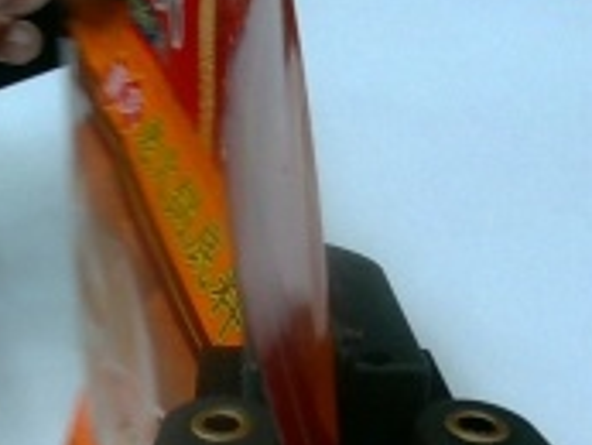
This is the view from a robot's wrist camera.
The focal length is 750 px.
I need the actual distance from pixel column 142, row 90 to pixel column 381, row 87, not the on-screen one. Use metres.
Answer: About 0.355 metres.
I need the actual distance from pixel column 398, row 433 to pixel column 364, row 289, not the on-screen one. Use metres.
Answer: About 0.024 metres.
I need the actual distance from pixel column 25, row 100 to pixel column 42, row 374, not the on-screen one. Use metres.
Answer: About 0.287 metres.
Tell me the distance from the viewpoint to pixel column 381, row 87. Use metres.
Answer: About 0.504 metres.
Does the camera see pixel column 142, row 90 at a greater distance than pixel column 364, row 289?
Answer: Yes.
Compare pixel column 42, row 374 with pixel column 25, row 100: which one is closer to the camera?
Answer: Pixel column 42, row 374.
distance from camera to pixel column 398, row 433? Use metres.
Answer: About 0.078 metres.
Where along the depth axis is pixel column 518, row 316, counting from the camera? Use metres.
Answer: About 0.332 metres.
